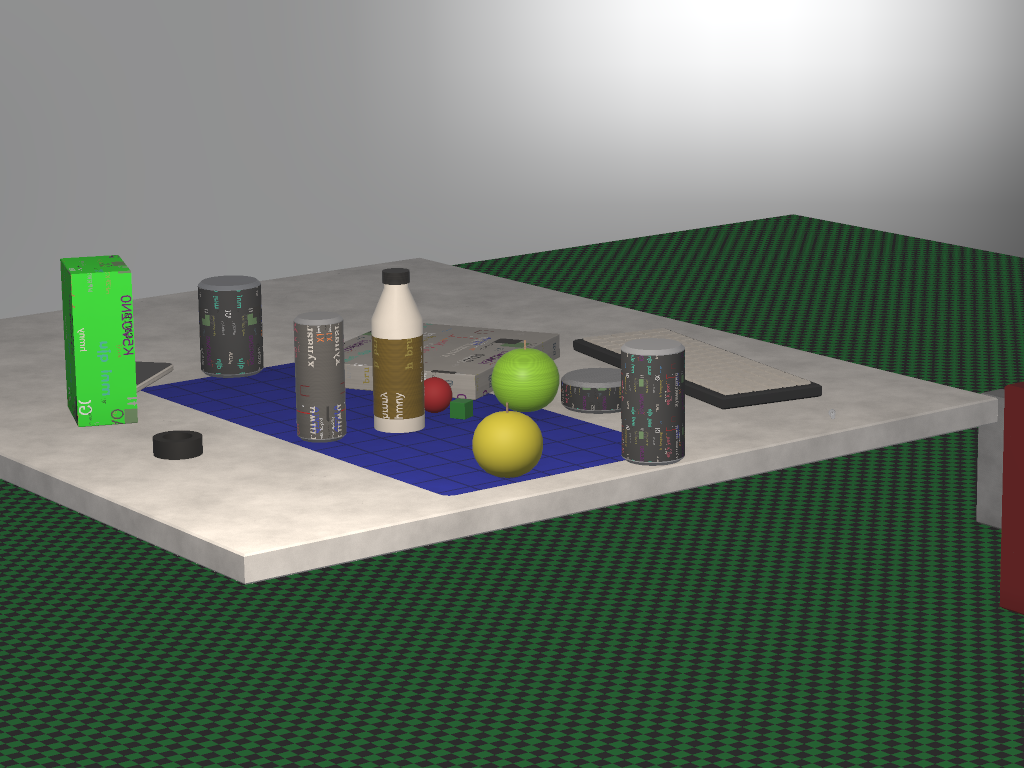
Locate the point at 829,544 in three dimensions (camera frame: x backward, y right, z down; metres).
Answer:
(-5.749, 0.621, 0.314)

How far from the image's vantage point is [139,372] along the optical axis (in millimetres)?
3454

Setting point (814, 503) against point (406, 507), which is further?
point (814, 503)

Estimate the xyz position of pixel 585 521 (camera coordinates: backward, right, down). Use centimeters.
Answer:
(-593.8, 14.9, 27.8)

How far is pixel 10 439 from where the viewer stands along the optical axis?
10.429ft

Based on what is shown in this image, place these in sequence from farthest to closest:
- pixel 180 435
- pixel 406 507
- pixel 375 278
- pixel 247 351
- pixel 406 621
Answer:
1. pixel 406 621
2. pixel 375 278
3. pixel 247 351
4. pixel 180 435
5. pixel 406 507

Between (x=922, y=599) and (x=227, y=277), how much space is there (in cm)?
225.7

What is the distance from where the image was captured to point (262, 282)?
4030mm

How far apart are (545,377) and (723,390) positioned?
205 mm

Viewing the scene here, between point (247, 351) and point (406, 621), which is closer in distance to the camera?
point (247, 351)

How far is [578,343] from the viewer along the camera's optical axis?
3.559 m

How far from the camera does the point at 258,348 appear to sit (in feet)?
11.366

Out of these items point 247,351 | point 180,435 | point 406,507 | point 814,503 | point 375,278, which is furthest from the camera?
point 814,503

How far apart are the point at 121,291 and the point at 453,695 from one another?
1.836 meters

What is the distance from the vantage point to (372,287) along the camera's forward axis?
398.3 centimetres

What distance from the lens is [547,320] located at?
3.752 meters

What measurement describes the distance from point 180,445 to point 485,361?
451mm

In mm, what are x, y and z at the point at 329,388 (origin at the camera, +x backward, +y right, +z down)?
(-3128, -194, 5)

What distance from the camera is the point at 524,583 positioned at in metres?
5.524

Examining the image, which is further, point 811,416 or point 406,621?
point 406,621

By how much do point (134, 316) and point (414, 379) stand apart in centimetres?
75.4

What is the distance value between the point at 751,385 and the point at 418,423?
39.0 cm

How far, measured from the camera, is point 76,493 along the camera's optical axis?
2.990m
